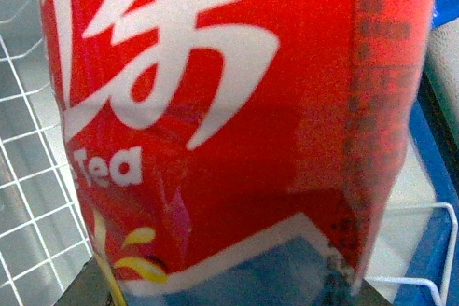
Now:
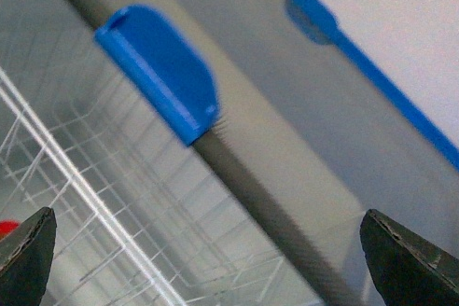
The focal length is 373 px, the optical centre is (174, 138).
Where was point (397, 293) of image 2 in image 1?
on the gripper
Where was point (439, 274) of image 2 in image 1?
on the gripper
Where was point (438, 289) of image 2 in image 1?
on the gripper
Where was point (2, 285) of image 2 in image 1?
on the gripper
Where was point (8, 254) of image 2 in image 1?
on the gripper
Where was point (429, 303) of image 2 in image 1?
on the gripper
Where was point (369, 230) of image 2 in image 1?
on the gripper
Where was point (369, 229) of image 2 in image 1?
on the gripper
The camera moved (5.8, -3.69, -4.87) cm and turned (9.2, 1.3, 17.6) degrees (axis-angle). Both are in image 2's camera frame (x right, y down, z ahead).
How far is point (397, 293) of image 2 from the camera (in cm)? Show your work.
Match in image 1: it moves with the camera, so can't triangulate
Estimated depth ≈ 8.5 cm
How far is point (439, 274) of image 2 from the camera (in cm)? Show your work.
Match in image 1: it moves with the camera, so can't triangulate
Estimated depth ≈ 7.3 cm
